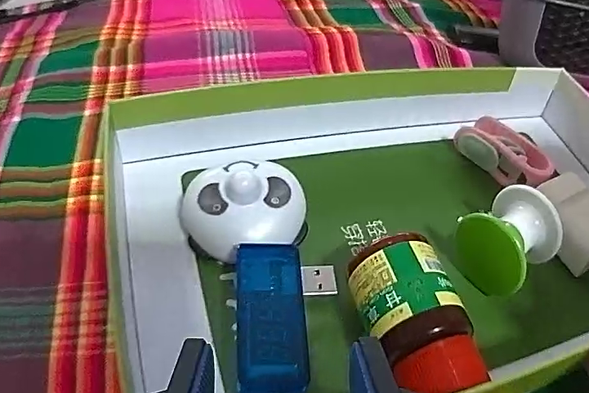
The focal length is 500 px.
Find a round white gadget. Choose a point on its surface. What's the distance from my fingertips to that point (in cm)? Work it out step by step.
Where the fingertips would meet: at (275, 354), depth ~ 13.1 cm
Round white gadget: at (235, 203), depth ~ 17.9 cm
Forward = object depth - fingertip depth = 17.9 - 13.1 = 4.8 cm
Right of the fingertips ~ -1.4 cm
Down from the fingertips ~ -4.2 cm
Distance = sqrt(forward**2 + right**2 + down**2) = sqrt(4.8**2 + (-1.4)**2 + (-4.2)**2) = 6.5 cm
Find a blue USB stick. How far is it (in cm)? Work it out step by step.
Pixel: (271, 307)
Edge pixels: (237, 323), (304, 322)
Apparent span = sqrt((304 - 237)**2 + (323 - 322)**2) = 67 px
Physical span ~ 2.1 cm
Distance = focal length * physical span / apparent span = 500 * 2.1 / 67 = 15.7 cm
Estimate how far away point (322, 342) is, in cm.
16.6
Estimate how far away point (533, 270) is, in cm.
19.0
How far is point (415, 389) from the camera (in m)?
0.13
